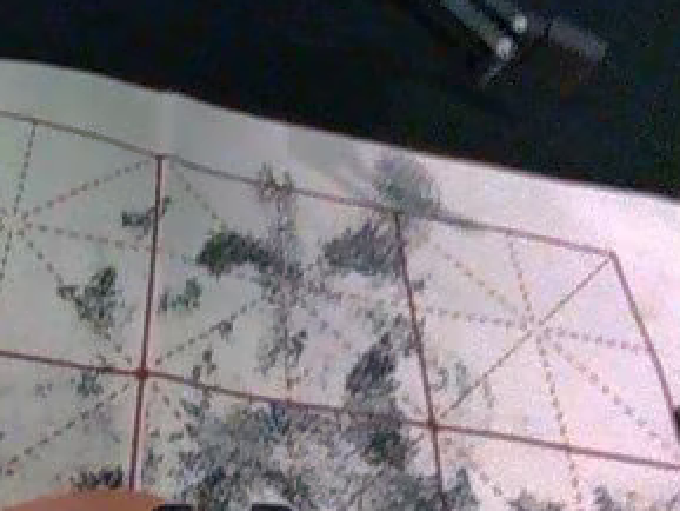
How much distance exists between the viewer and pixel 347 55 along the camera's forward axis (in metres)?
0.44

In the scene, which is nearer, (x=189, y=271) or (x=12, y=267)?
(x=12, y=267)

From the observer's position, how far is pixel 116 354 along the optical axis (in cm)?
28.8

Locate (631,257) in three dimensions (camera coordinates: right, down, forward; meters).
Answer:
(0.120, 0.001, 0.415)

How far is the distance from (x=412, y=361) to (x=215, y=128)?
12.4 cm

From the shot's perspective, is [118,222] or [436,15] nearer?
[436,15]

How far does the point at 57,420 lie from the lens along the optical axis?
26.8 cm

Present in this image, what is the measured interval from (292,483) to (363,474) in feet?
0.08

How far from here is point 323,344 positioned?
1.061 ft

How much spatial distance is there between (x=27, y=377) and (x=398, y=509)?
0.12 metres

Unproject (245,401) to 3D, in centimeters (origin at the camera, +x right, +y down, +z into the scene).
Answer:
(-3.1, 4.7, 29.7)

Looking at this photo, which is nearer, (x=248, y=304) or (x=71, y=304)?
(x=71, y=304)

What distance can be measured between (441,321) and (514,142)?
0.13 metres

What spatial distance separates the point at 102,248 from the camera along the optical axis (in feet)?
1.03

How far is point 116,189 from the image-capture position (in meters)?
0.33

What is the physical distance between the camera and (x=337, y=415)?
307mm

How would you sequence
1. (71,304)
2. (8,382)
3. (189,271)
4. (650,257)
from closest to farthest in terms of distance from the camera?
(8,382)
(71,304)
(189,271)
(650,257)

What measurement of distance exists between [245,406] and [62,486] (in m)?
0.07

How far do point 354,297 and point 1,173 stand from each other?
135 millimetres

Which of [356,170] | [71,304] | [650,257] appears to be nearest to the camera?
[71,304]

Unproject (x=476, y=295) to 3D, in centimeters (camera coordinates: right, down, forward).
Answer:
(5.0, 1.5, 36.7)

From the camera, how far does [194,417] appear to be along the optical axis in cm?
28.4

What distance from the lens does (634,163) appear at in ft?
1.53
